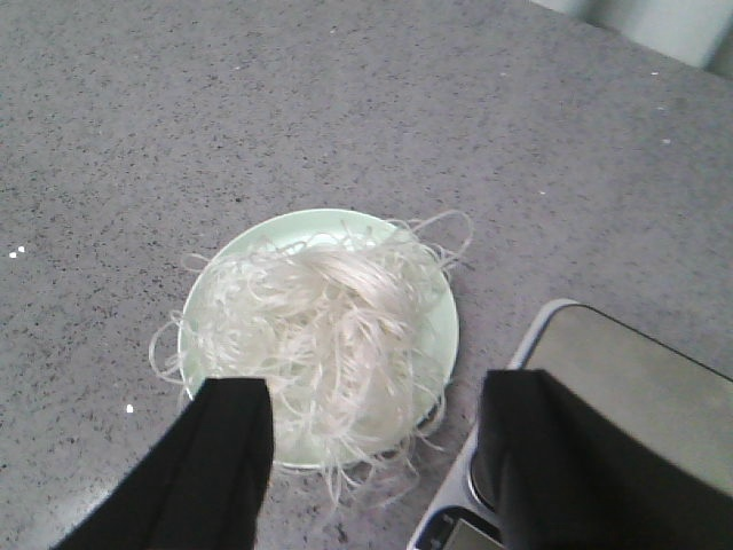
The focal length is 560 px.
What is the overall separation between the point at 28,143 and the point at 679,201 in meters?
0.528

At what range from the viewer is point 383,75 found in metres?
0.509

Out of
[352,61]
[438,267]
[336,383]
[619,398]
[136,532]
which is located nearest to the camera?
[136,532]

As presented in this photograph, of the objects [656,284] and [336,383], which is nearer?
[336,383]

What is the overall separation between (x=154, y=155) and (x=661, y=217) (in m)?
0.404

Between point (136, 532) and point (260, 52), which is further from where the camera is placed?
point (260, 52)

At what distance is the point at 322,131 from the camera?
47.8 cm

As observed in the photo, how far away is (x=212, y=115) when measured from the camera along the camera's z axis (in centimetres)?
48.8

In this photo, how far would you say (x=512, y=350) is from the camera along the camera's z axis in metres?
0.381

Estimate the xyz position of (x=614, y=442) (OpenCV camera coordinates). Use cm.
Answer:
(3.7, 2.7, 8.3)

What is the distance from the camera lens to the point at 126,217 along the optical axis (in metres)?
0.438

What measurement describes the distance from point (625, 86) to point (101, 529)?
1.760ft

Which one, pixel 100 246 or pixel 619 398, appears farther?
pixel 100 246

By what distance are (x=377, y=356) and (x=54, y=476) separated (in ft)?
0.704

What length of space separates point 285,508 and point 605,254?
0.926ft

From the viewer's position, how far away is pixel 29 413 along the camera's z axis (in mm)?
366

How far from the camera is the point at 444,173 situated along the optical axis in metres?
0.455

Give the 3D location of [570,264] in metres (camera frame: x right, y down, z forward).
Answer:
(0.152, 0.002, 0.414)

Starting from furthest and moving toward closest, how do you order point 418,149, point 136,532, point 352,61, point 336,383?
point 352,61 > point 418,149 > point 336,383 > point 136,532

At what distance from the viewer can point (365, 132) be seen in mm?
477

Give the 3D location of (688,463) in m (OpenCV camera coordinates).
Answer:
(0.180, 0.111, 0.313)

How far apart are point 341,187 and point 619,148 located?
23.0 centimetres

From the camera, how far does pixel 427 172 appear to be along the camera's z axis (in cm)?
45.6
